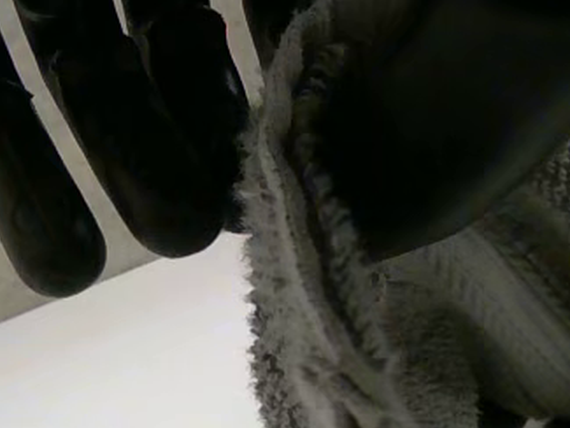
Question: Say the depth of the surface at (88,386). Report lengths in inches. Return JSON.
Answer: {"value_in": 19.3}

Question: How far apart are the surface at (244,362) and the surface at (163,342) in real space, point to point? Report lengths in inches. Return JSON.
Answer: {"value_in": 3.6}

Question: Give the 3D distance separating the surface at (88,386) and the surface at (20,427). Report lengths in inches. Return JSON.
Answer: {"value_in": 2.2}

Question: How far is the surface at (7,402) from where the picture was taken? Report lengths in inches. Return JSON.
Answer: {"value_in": 19.8}

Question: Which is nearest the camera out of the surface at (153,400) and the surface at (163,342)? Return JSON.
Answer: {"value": "surface at (153,400)"}

